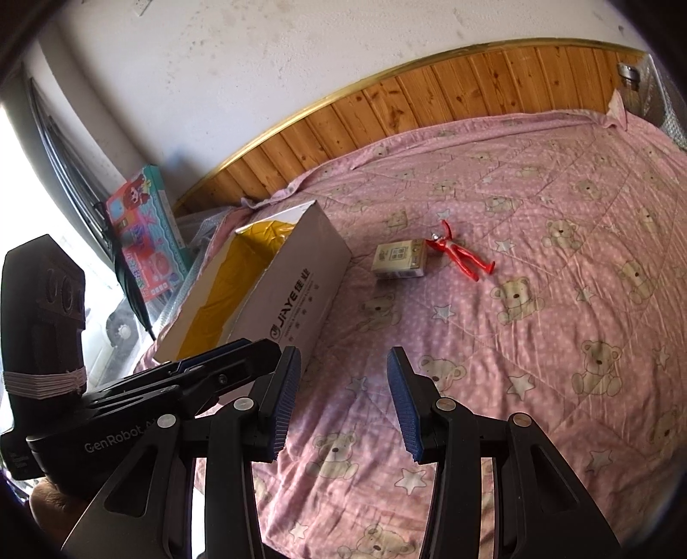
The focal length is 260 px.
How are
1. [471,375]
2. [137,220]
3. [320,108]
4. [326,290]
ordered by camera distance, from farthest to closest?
[137,220]
[320,108]
[326,290]
[471,375]

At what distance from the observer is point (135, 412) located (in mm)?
64

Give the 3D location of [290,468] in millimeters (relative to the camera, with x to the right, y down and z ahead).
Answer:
(-57, 209, 247)

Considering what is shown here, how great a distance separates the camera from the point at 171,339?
1.258 feet

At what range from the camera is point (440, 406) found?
7.5 centimetres

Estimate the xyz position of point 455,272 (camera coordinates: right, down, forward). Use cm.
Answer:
(14.9, -1.6, 31.9)

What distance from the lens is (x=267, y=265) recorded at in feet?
1.877

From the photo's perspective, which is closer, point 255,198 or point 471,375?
point 471,375

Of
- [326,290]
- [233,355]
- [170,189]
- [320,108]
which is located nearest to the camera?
[233,355]

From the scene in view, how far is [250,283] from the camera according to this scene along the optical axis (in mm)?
539

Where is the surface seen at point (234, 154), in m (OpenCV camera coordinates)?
(-0.360, -0.444, 0.772)

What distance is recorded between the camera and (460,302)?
28.8 cm

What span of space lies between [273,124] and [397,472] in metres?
0.838

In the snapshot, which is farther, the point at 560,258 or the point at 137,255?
the point at 137,255

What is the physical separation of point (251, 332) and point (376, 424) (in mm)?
167

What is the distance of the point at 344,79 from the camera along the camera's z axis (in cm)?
51.7

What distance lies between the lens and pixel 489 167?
416mm

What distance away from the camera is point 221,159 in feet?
2.630

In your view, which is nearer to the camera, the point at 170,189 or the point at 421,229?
the point at 421,229

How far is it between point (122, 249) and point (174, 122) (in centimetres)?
54.5

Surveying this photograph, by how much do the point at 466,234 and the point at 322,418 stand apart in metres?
0.315

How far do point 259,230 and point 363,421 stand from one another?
1.255 ft

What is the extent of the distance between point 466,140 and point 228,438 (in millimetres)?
683
